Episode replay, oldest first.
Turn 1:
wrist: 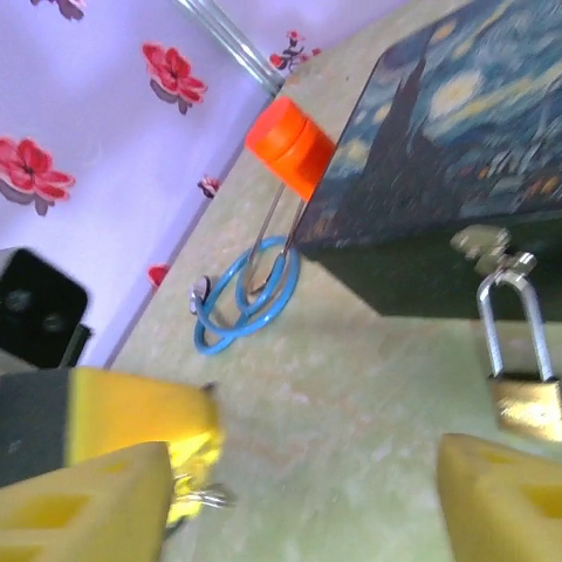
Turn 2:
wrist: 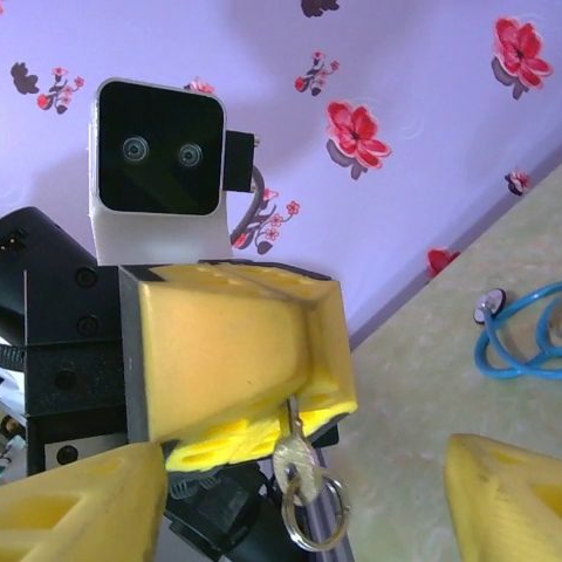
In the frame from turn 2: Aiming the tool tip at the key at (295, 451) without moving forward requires 0.1 inches left and 0.2 inches up.
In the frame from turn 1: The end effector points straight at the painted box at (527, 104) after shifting 3.8 inches right and 2.4 inches up.
